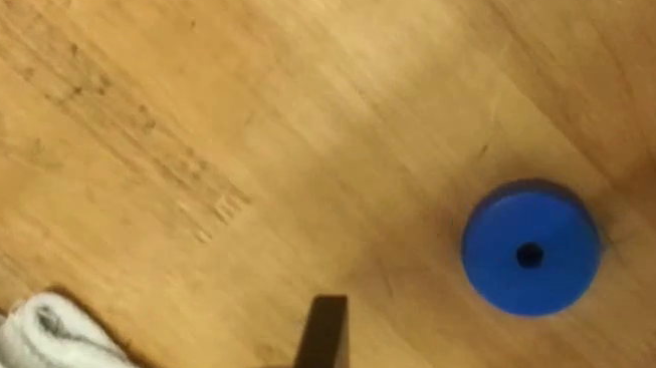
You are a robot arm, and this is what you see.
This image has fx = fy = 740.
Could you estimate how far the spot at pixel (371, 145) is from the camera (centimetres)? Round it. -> The spot at pixel (371, 145) sits about 21 cm away.
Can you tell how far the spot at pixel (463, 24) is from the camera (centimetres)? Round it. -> Estimated at 20 cm.
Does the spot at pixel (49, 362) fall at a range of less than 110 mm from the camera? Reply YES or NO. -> NO
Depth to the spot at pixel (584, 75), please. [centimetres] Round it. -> Approximately 19 cm.
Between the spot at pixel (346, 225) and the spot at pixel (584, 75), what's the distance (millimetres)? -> Close to 79 mm.
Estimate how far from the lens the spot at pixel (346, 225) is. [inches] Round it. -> Depth: 9 in.
